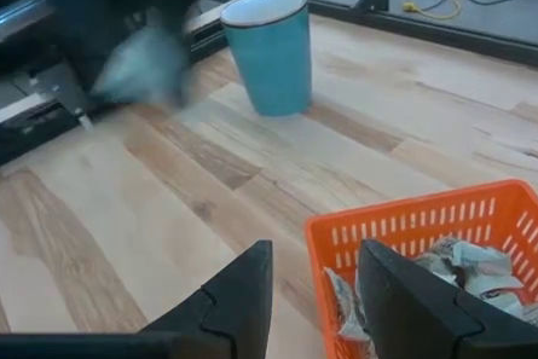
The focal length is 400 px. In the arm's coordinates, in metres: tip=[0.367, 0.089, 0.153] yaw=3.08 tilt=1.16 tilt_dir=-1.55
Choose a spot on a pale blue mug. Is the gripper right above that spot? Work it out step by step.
Pale blue mug: at (269, 51)
Spot straight below the gripper: below the picture
Offset right in the picture: about -0.039 m
Offset up in the picture: about 0.331 m
Picture right, in the arm's axes = (cos(yaw), sin(yaw)) = (cos(3.08), sin(3.08)) = (-0.998, 0.062)
Picture up, in the arm's axes = (-sin(yaw), cos(yaw)) = (-0.062, -0.998)
Move = offset right * picture right + offset up * picture up = -0.039 * (-0.998, 0.062) + 0.331 * (-0.062, -0.998) = (0.018, -0.333) m
New position = tip + move = (0.367, 0.089) + (0.018, -0.333) = (0.385, -0.244) m
Length of the move = sqrt(0.018^2 + (-0.333)^2) = 0.333 m
Lined up (within 0.02 m)? 0.333 >= 0.02, so no
